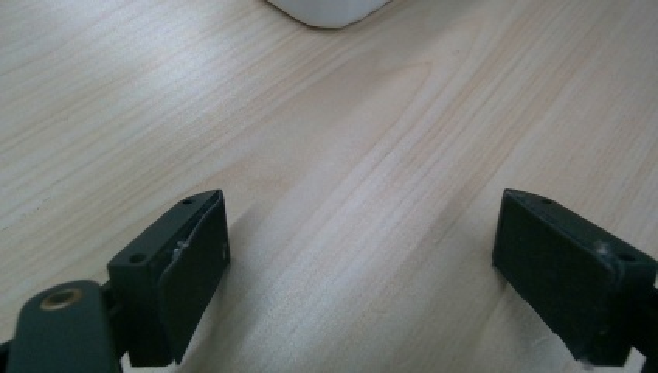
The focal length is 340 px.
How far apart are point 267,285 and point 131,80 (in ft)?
0.335

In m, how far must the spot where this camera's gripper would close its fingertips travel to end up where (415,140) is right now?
0.034

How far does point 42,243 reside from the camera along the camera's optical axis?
10.4 centimetres

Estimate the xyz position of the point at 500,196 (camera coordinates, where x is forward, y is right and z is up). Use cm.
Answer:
(11.3, 5.9, -0.4)

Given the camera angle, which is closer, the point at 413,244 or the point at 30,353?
the point at 30,353

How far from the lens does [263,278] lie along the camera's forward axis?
0.326ft

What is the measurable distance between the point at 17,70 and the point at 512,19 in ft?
0.714

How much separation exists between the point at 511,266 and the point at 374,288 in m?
0.037

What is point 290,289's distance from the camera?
98 mm

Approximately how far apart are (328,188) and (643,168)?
11.2 centimetres

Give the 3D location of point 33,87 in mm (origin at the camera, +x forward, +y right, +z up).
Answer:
(133, -117, 39)

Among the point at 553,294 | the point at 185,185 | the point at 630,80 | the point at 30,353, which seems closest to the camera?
the point at 30,353

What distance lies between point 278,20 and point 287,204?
9.3cm

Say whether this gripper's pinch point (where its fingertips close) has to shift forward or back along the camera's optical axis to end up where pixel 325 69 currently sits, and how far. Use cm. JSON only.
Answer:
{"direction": "forward", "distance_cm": 2.8}

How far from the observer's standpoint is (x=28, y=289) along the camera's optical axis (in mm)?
97

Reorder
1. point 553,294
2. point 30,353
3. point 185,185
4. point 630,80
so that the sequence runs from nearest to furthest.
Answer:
point 30,353 < point 553,294 < point 185,185 < point 630,80

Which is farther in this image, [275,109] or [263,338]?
[275,109]

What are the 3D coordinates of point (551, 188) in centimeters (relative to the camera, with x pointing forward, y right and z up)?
(11.5, 7.7, -0.1)

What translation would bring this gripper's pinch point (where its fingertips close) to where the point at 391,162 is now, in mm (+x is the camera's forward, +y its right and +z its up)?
(6, 12, 15)

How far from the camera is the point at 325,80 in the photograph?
0.450 feet

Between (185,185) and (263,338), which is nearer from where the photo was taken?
(263,338)

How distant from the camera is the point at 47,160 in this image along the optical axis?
0.386 feet

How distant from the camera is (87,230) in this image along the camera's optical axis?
106 millimetres

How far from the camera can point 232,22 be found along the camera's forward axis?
6.03 inches

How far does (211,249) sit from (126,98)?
0.089 m

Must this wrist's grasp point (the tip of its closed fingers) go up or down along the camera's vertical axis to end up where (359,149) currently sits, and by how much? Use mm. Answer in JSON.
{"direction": "up", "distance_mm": 20}

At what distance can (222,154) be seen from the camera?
120 millimetres
